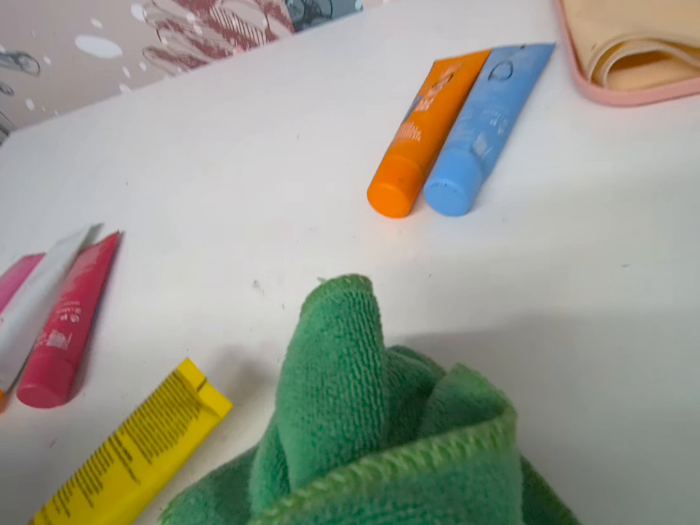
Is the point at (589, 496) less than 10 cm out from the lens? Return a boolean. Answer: False
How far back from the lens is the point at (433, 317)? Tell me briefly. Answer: Close to 20.2 cm.
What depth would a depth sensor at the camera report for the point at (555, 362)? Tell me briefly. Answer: Maybe 17.3 cm.
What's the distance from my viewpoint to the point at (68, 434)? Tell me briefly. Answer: Roughly 25.0 cm from the viewpoint.
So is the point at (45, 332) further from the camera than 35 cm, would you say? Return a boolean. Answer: False
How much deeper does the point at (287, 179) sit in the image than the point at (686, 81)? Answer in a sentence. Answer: Depth difference is 8.2 cm.
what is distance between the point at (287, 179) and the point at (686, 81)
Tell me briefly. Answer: 21.7 cm
